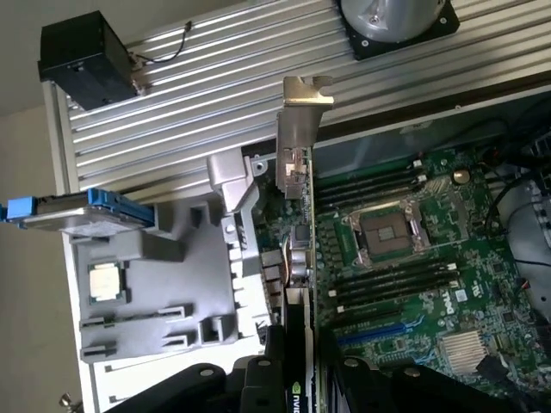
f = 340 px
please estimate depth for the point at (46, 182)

Somewhere near 144.5 cm.

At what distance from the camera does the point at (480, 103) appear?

Around 30.1 cm.

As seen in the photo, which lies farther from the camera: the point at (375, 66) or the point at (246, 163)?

The point at (375, 66) is deeper.

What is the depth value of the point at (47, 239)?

140.2 cm.

